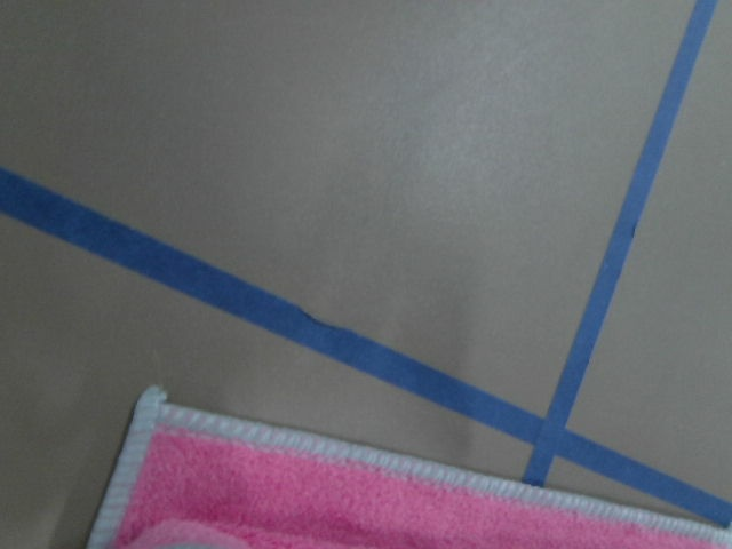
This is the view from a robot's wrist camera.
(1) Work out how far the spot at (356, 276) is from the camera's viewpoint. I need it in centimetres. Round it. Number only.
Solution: 17
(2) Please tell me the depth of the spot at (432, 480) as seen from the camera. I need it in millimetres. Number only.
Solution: 174
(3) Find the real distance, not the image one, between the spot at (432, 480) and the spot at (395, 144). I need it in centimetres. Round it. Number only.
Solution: 11
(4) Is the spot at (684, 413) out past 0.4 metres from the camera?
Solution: No
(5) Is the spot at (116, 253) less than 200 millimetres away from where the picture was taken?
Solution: Yes
